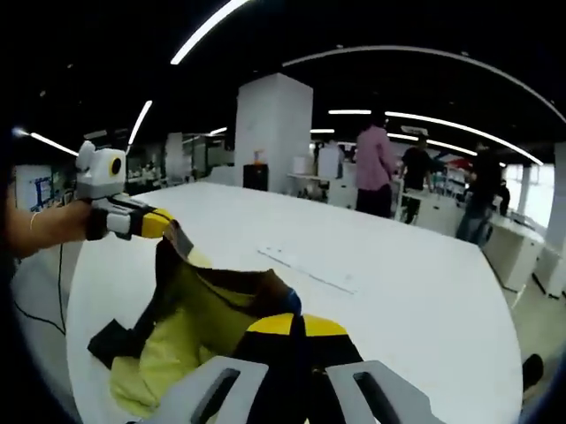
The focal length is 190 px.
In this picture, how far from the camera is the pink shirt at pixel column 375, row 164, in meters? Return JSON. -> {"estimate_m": 1.55}
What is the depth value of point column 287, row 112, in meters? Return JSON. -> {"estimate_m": 2.72}
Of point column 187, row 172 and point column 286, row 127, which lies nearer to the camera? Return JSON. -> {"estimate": "point column 286, row 127"}
